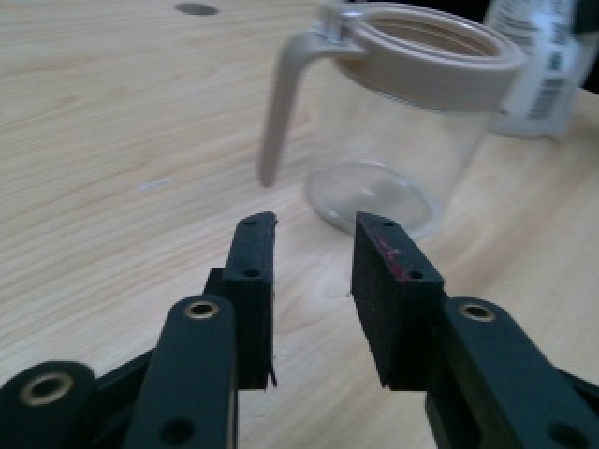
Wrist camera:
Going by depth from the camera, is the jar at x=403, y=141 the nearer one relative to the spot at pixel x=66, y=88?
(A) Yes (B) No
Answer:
A
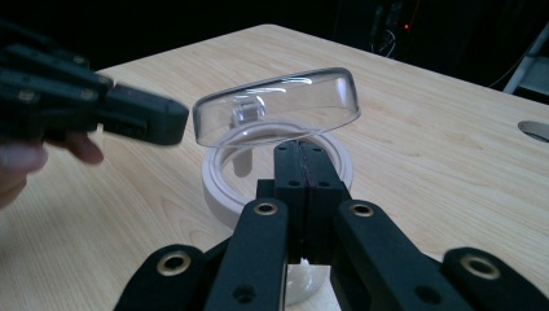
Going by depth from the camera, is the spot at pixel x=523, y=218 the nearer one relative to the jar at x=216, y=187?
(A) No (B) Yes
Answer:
A
